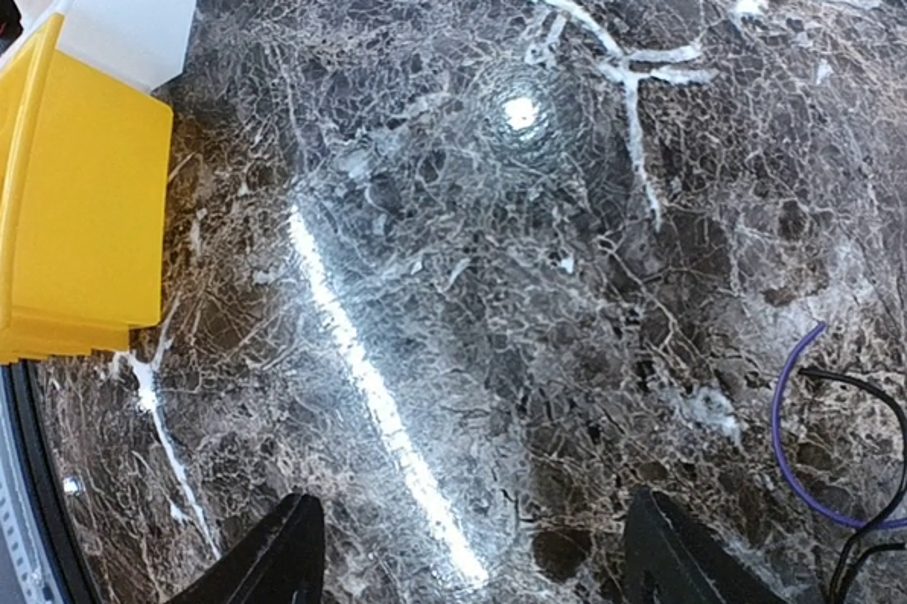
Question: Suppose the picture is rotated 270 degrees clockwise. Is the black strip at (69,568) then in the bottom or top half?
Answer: Bottom.

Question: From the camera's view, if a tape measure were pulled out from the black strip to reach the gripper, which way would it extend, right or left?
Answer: Right.

